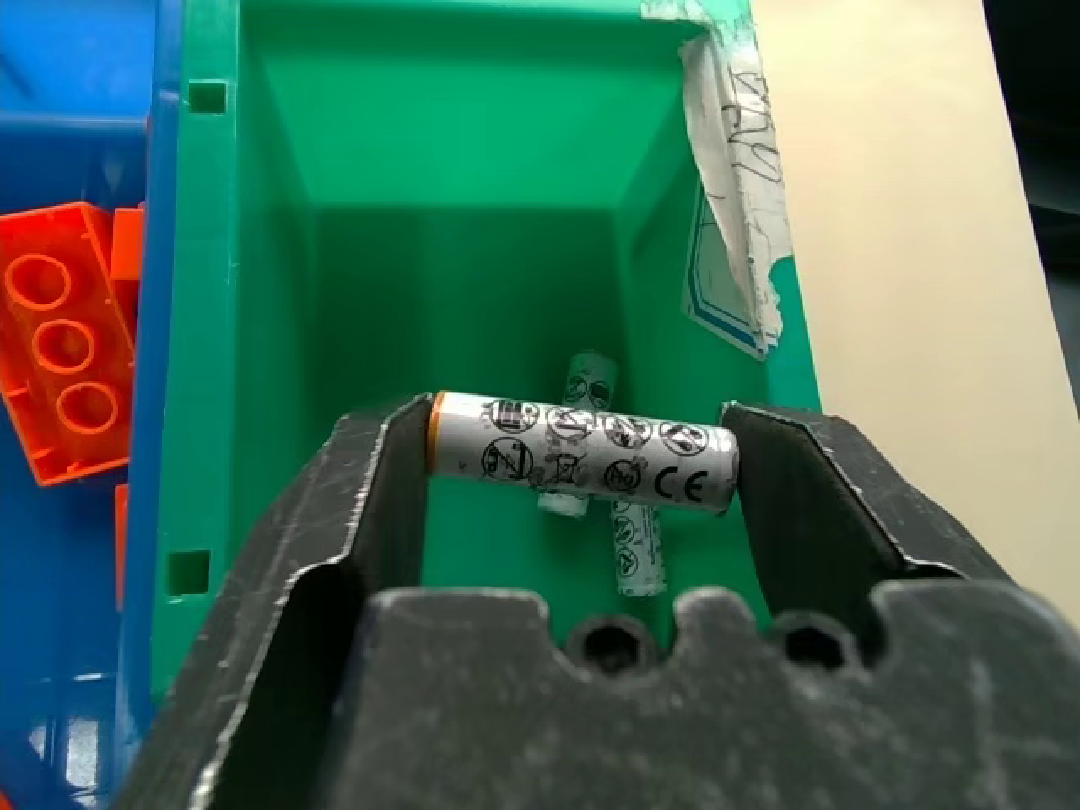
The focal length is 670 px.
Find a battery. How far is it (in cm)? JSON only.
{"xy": [583, 449], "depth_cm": 10.4}
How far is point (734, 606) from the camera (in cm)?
6.0
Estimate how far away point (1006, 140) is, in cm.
29.3
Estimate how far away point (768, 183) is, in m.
0.151
